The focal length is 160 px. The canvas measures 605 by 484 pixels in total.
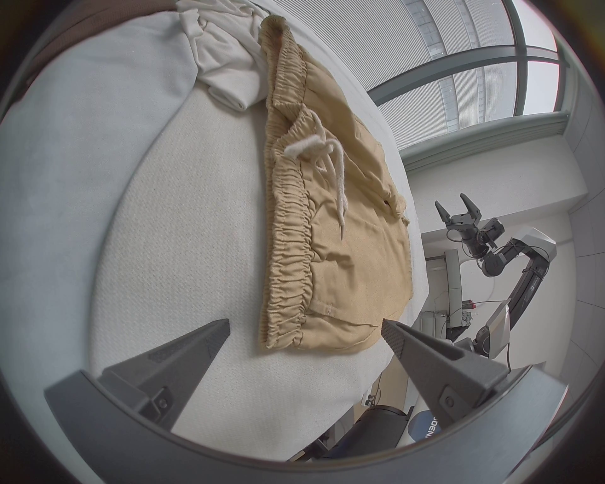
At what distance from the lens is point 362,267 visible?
21.1cm

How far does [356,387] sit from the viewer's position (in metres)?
0.159

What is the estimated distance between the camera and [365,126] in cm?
38.1

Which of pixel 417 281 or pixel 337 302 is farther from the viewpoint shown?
pixel 417 281

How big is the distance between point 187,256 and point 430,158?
7.259ft

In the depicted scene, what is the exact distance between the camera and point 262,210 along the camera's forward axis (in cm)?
11.4

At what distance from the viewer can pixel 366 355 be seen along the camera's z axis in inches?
7.19

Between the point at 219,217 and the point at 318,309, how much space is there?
0.291 feet

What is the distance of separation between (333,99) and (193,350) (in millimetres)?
211

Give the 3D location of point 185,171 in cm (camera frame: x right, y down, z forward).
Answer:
(-6.9, -4.2, 7.9)

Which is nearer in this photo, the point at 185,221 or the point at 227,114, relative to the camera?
the point at 185,221

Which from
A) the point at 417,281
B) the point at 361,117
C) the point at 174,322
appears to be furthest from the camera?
the point at 417,281

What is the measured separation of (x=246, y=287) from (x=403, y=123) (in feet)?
6.077

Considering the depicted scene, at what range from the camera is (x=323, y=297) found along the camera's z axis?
0.364 ft

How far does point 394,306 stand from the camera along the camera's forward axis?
272 mm

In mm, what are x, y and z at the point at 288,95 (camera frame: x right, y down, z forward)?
(-12, -126, 110)

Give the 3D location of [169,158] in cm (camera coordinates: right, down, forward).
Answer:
(-7.7, -4.8, 7.2)

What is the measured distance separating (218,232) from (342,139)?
0.504ft

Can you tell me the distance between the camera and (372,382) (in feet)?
0.631

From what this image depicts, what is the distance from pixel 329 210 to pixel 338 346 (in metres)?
0.120

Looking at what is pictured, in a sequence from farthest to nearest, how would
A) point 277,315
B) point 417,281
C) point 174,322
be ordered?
point 417,281
point 277,315
point 174,322

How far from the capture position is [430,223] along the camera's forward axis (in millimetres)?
1592

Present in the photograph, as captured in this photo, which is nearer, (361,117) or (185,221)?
(185,221)
